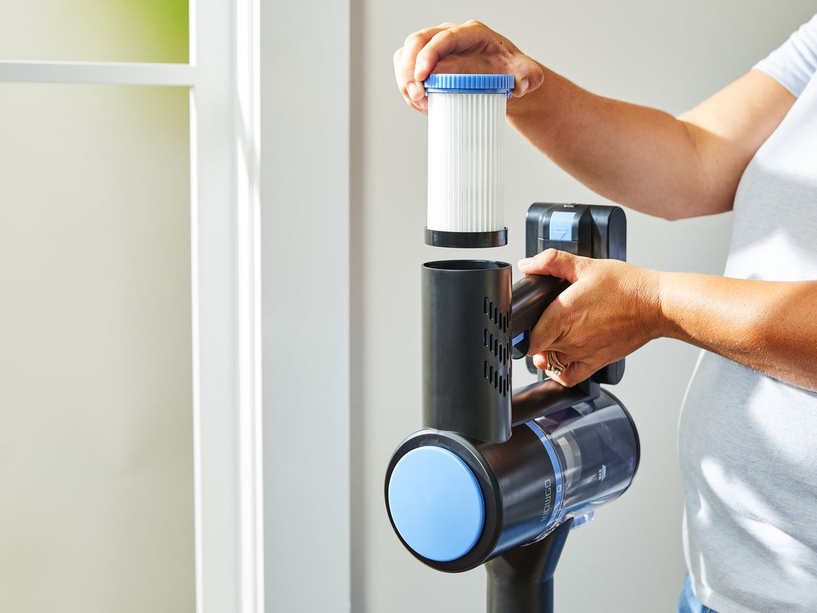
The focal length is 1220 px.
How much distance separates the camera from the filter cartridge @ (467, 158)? about 34.1 inches
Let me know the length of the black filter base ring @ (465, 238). about 2.3 inches
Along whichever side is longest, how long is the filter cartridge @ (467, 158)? about 4.8 inches
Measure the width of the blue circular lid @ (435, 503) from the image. about 3.3 inches
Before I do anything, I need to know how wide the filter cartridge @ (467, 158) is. about 2.1 inches
